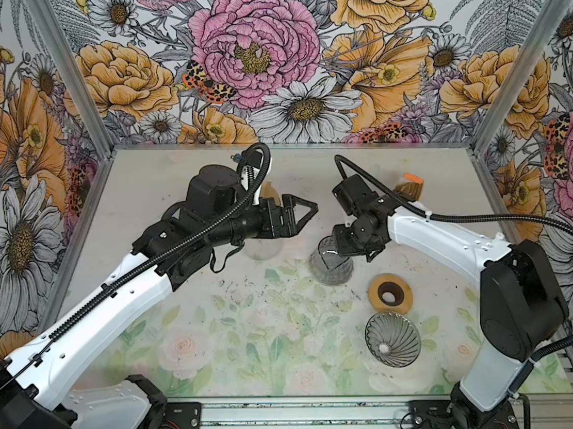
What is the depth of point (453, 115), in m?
1.209
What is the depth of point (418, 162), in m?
1.228
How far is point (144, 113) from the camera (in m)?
1.198
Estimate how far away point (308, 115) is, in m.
1.202
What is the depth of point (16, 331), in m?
0.849
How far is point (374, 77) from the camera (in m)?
1.103
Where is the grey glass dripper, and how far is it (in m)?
(392, 337), 0.829 m
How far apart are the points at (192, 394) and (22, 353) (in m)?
0.461
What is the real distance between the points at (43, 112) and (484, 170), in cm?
127.9
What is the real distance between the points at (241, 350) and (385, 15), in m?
0.860
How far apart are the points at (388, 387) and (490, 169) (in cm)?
77.9
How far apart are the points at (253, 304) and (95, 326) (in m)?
0.511
